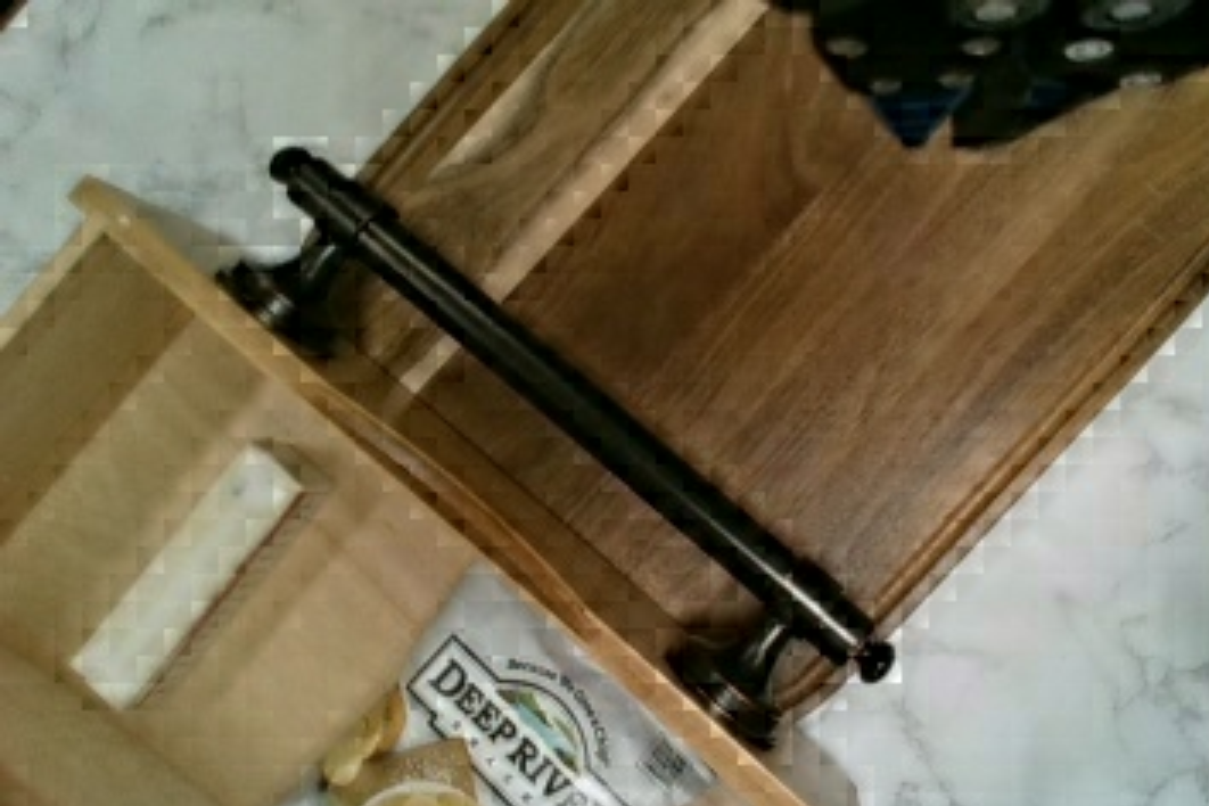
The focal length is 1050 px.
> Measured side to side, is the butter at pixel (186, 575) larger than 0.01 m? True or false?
True
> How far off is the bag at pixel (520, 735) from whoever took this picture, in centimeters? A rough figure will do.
Around 41 cm
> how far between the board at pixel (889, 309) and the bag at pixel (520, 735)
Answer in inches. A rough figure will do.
Around 9 in
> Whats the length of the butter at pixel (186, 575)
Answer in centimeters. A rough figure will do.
Around 12 cm
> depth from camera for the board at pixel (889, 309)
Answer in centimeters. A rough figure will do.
Around 45 cm
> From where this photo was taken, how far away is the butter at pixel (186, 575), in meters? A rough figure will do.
Around 0.43 m
